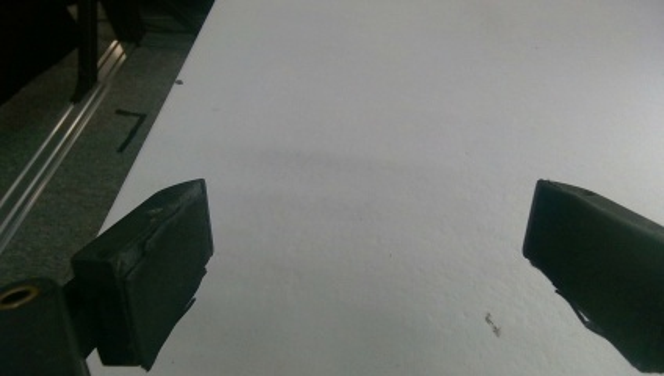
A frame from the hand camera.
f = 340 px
[request] Work out how far the spot at (498, 307) is from the camera's viewpoint. (in millimetres)
[reply] ~136 millimeters
[request] Could you figure out which of the spot at (199, 168) and the spot at (66, 248) is farther away?
[reply] The spot at (66, 248)
[request] When you look at this photo, can you tell me which of the two, the spot at (497, 44) or the spot at (110, 77), is positioned farther away from the camera that took it?
[reply] The spot at (110, 77)
[request] how far is it the spot at (66, 248) to the spot at (517, 24)
(in millimetres)
[reply] ~964 millimeters
